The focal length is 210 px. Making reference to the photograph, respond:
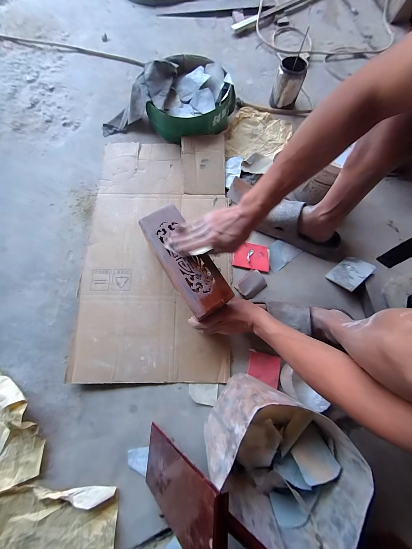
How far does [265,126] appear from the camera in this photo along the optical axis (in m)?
0.73

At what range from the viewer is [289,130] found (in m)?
0.71

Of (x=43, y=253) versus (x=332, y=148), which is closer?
(x=332, y=148)

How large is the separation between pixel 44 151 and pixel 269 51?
907mm

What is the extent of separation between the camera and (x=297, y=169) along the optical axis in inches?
13.98

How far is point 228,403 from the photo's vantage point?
42.3cm

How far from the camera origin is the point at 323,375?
32.8 cm

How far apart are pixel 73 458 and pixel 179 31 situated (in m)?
1.45

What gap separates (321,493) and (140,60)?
132.2 cm

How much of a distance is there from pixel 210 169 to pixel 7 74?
86.0 cm

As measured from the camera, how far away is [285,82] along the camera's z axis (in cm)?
67.0

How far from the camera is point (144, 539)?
444mm

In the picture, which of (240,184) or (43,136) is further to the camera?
(43,136)

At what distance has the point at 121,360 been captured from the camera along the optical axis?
0.50 metres

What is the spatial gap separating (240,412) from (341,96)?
0.49m

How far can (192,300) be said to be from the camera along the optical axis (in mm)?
440

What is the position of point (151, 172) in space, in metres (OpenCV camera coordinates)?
(-0.173, -0.314, 0.652)

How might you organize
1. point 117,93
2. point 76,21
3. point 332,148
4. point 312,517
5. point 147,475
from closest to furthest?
point 332,148 < point 312,517 < point 147,475 < point 117,93 < point 76,21

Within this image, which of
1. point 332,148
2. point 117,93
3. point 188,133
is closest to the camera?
point 332,148

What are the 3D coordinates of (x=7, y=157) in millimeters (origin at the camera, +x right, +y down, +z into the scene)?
(-643, -378, 661)

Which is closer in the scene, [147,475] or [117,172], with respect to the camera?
[147,475]

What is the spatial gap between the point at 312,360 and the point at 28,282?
684mm

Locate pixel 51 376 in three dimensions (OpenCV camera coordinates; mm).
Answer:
(-370, 244, 499)
